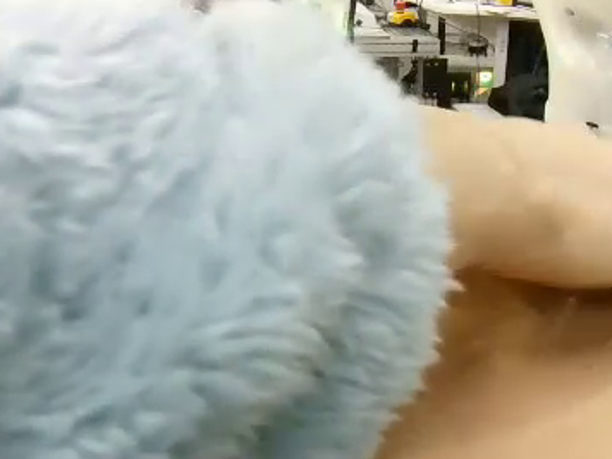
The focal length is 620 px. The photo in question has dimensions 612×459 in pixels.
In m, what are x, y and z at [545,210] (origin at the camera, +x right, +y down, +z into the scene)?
(0.071, -0.007, 0.175)

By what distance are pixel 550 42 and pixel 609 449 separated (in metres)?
0.62

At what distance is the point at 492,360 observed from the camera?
20.3cm

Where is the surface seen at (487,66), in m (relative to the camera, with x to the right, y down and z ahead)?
(0.811, -0.751, 2.669)

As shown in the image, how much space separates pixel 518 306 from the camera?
8.98 inches

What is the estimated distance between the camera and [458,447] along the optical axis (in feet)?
0.56

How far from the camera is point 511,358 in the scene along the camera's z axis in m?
0.20

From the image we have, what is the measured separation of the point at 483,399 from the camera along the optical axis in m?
0.19

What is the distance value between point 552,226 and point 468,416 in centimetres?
6.4

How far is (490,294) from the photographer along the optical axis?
0.768 ft

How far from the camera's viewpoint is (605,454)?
164mm

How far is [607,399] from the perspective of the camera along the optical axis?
0.602ft

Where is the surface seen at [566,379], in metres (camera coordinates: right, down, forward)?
(0.089, 0.049, 0.194)

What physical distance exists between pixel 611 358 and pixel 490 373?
0.05 meters

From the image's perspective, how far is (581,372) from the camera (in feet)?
0.64
